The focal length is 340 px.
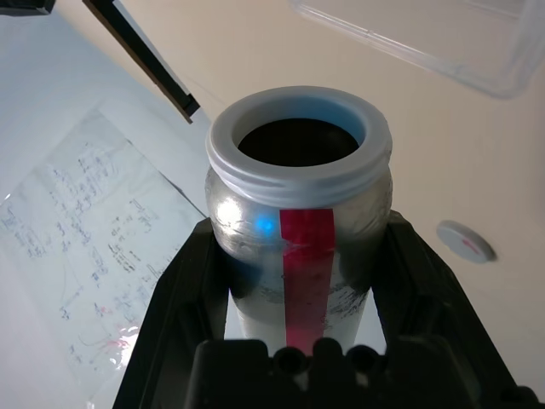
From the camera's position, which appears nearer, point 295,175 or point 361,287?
point 295,175

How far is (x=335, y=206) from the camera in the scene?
0.243ft

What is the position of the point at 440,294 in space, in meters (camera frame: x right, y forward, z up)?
(0.039, 0.079, -0.021)

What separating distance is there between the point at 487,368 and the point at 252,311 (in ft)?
0.199

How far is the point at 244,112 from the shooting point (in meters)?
0.090

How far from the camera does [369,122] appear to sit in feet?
0.276

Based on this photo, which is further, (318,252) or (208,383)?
(318,252)

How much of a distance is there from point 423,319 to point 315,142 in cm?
5.5

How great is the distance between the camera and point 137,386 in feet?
0.208

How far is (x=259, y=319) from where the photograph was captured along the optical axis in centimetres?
10.3

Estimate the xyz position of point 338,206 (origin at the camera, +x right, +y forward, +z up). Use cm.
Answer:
(1.4, 7.4, 0.0)

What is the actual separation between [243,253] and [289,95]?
45 mm

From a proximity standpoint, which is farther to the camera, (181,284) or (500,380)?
(181,284)

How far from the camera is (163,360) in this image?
68 millimetres

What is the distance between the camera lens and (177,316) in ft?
0.257

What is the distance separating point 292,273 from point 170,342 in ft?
0.105

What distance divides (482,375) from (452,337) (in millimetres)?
10

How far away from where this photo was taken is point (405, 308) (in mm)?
85

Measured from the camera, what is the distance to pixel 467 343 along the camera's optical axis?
68 mm

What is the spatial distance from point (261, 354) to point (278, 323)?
3.9cm

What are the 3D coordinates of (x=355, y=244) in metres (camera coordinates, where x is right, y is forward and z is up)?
(0.020, 0.083, -0.010)
